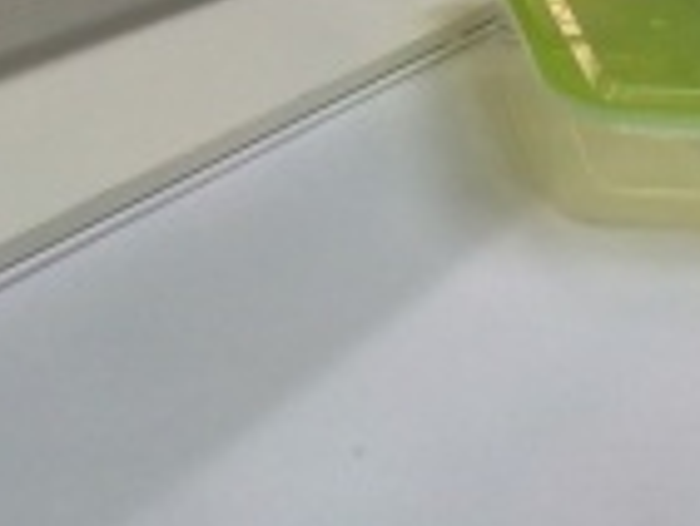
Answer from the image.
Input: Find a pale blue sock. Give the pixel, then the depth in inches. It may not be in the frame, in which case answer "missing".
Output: missing
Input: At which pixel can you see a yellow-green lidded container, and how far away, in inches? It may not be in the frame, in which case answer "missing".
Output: (677, 37), 14.6in
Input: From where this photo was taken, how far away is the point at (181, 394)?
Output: Approx. 10.9in
